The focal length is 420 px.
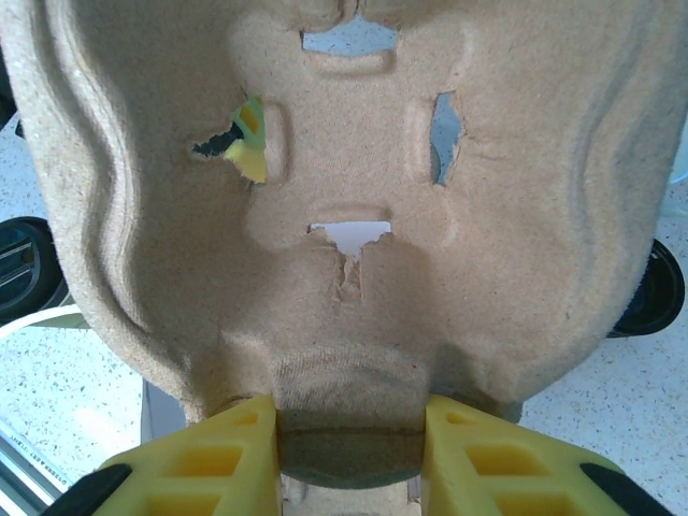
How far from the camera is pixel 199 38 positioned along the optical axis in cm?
8.3

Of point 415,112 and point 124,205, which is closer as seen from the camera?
point 124,205

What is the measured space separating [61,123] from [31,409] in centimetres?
45.0

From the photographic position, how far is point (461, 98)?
100mm

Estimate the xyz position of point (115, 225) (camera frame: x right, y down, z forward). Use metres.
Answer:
(-0.040, -0.006, 0.072)

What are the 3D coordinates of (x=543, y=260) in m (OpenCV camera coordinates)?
(0.039, 0.000, 0.082)

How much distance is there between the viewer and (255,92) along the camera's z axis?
10.1cm

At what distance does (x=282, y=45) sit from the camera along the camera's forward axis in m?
0.10

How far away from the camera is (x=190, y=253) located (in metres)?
0.09

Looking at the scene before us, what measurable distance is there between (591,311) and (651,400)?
384 millimetres

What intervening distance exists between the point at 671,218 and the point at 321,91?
17.82 inches

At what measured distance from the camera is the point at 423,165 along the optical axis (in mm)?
109

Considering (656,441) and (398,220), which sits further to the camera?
(656,441)

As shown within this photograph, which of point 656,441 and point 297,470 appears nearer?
point 297,470

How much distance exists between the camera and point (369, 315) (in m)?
0.09

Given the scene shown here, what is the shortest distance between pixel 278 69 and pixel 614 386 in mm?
406

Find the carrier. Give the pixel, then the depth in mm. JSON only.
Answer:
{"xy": [344, 161], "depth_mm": 109}

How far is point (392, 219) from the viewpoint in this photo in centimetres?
11.3
